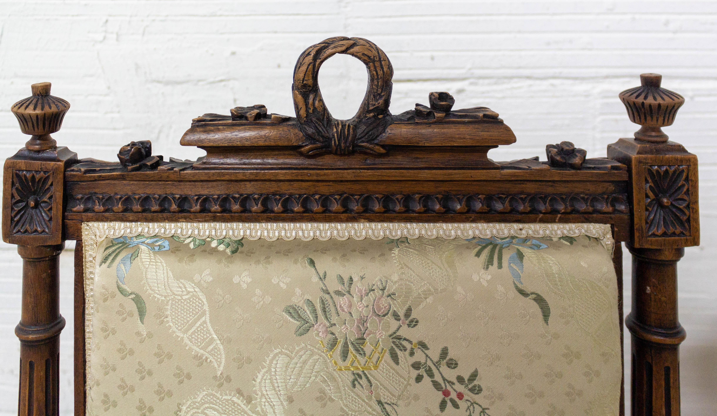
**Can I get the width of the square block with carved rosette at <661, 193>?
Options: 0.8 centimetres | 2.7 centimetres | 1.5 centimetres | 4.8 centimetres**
4.8 centimetres

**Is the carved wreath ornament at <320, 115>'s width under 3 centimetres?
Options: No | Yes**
No

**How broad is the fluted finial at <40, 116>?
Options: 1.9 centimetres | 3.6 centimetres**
3.6 centimetres

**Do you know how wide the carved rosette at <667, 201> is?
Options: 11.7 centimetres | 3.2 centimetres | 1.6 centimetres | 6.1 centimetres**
3.2 centimetres

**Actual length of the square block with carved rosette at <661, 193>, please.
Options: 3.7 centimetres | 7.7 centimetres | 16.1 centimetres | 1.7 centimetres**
7.7 centimetres

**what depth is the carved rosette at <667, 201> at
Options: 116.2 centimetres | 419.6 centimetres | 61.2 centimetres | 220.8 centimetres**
61.2 centimetres

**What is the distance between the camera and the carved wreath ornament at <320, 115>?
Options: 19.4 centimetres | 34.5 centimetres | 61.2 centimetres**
61.2 centimetres

